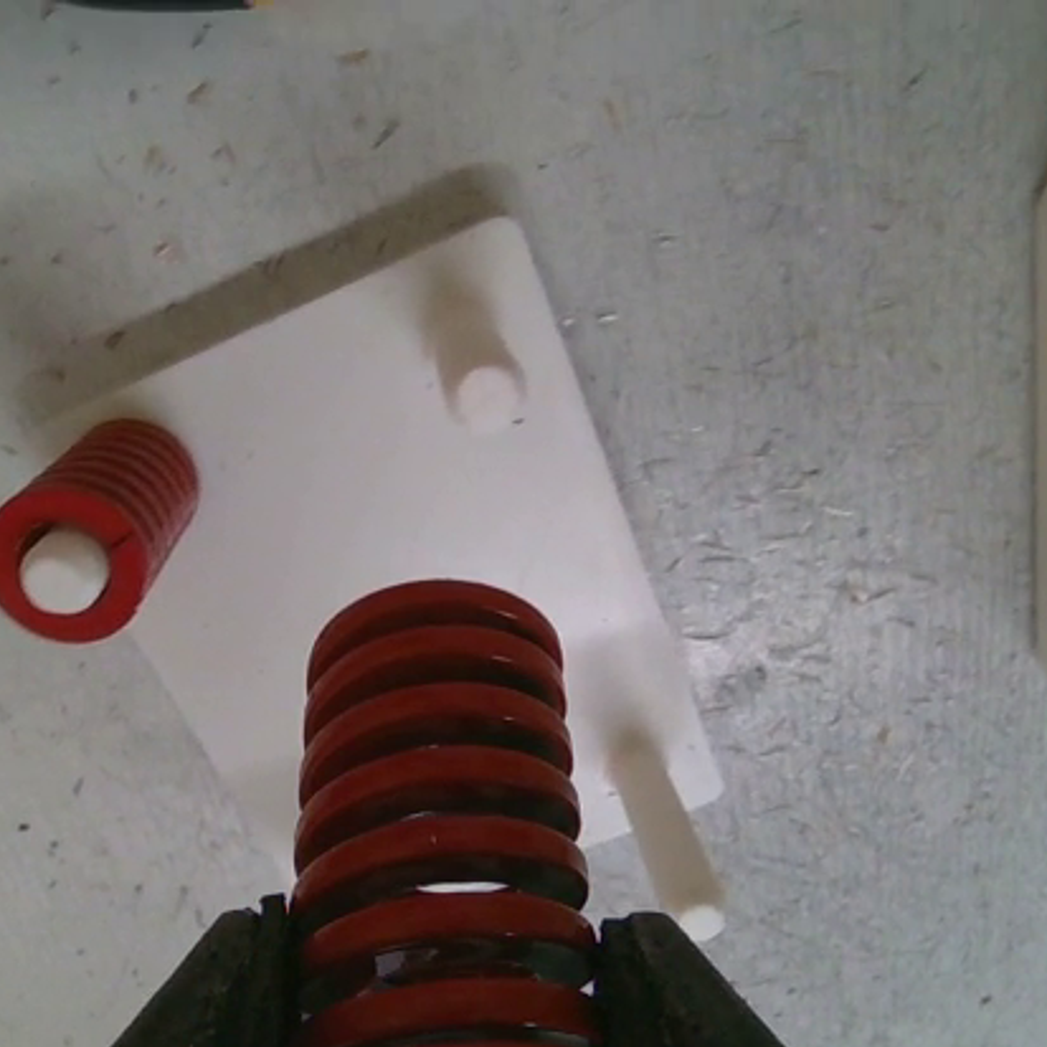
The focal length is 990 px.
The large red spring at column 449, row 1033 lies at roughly 8cm from the camera.
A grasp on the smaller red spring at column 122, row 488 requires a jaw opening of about 3cm.
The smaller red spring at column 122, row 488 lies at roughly 18cm from the camera.
